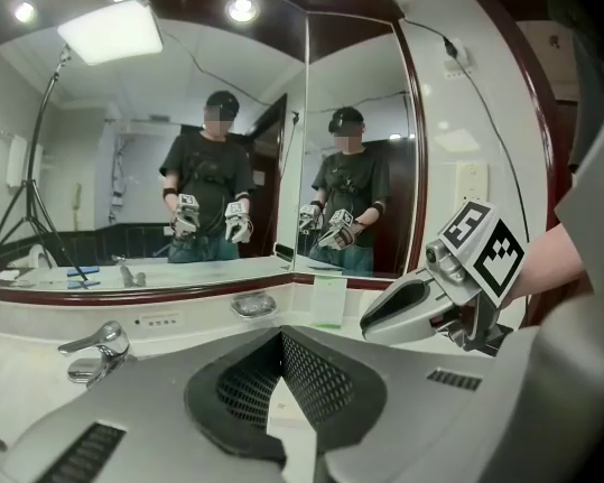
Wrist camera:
Estimate, in the real 3D scene, the distance from the point at (x=155, y=346) to the point at (x=234, y=259). Roughly is fine. Write numbers in words.
=> seventy-four centimetres
Checking: how far is the point at (x=249, y=183) from my camera right now? Roughly is fine. Write numbers in words.
=> ninety-one centimetres
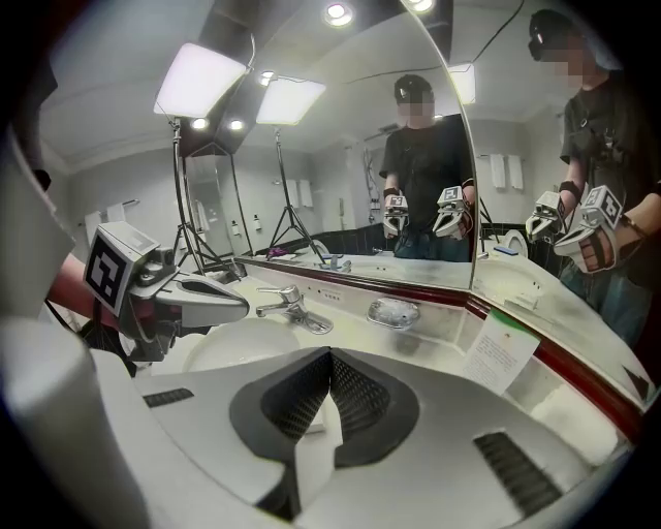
Estimate, in the real 3D scene, the distance from the point at (x=319, y=322) to the point at (x=300, y=189). Roughly is fine. Write numbers in words.
=> one hundred ninety-six centimetres
Checking: how far is the point at (x=315, y=300) from my camera right now? Roughly is fine. Write numbers in words.
=> fifty-seven centimetres
